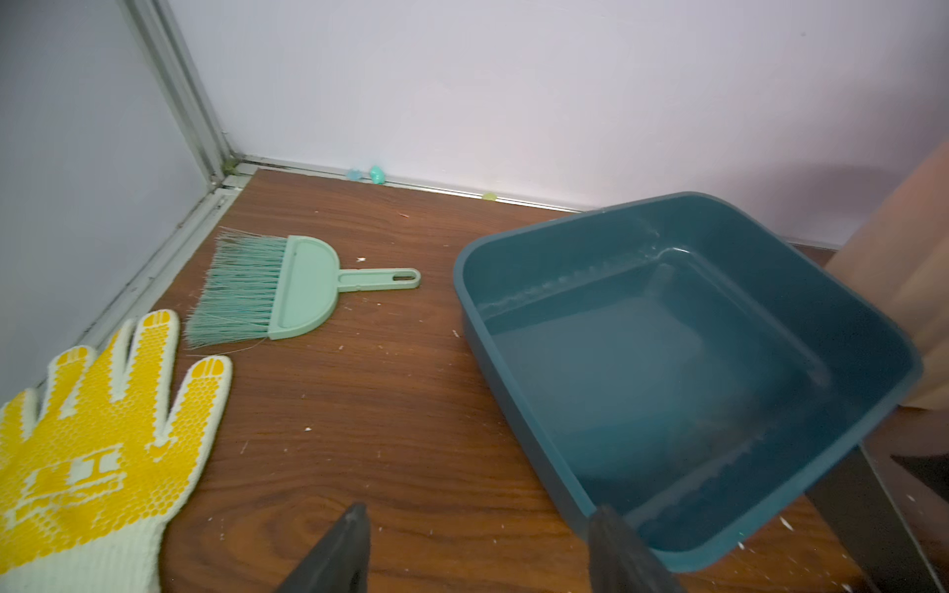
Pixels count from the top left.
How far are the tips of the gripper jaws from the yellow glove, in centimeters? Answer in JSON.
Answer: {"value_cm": 27.0}
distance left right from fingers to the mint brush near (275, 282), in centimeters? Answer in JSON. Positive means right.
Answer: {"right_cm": -19.4}
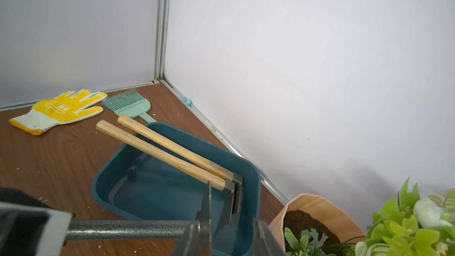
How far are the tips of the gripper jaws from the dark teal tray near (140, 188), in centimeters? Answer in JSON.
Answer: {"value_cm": 40.4}
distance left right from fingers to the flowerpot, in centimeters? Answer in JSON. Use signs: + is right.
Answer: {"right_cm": 17.4}
